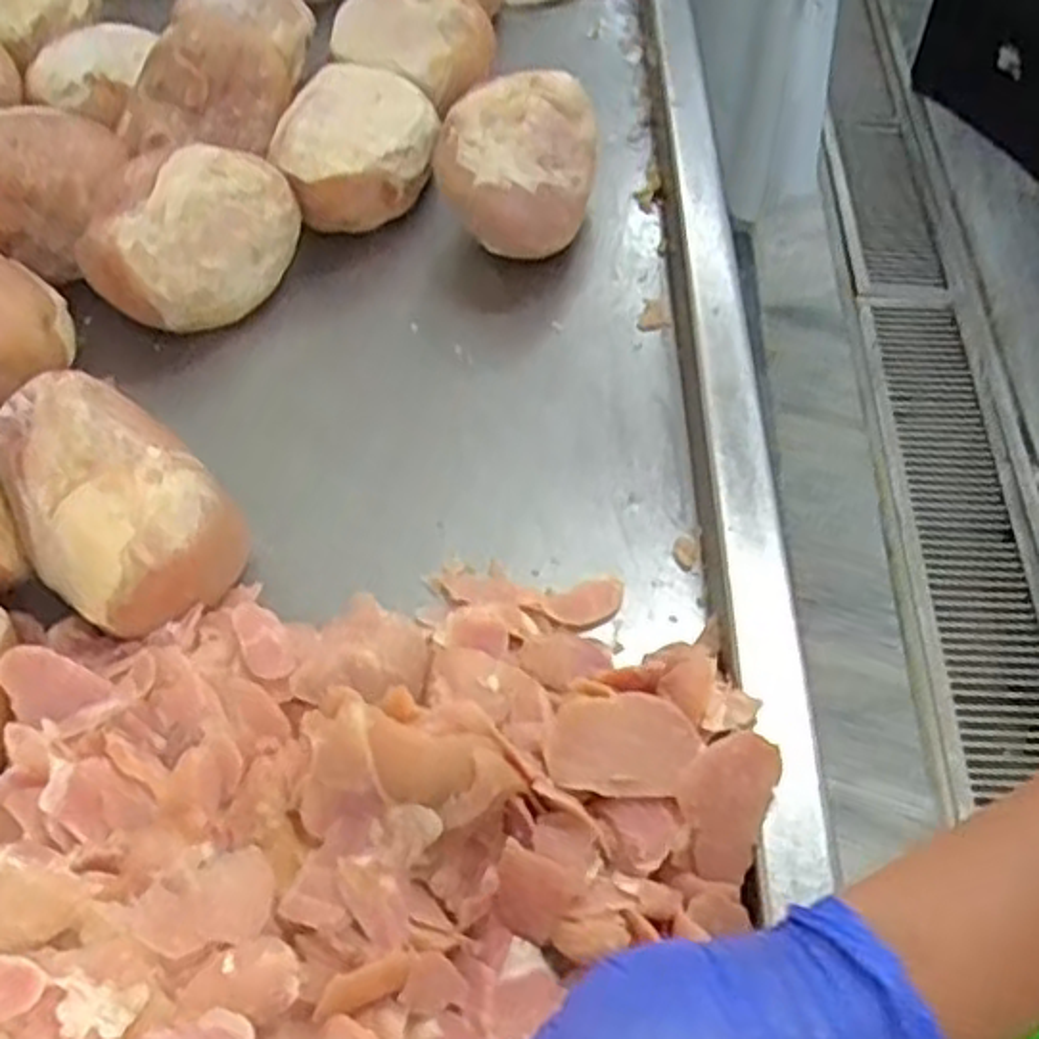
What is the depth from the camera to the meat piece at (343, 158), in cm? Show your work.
Edges: (268, 148), (433, 147)
True span parallel to the image plane ≈ 12.9 cm
Span in the image = sqrt((433 - 268)^2 + (148 - 147)^2) = 165 px
Focal length ≈ 1080 px
Depth = focal length * true span / span in the image = 1080 * 12.9 / 165 = 84.4 cm
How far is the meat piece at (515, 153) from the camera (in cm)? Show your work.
Edges: (517, 71), (517, 260)
True span parallel to the image plane ≈ 14.0 cm
Span in the image = 260 - 71 = 189 px
Depth = focal length * true span / span in the image = 1080 * 14.0 / 189 = 80.0 cm
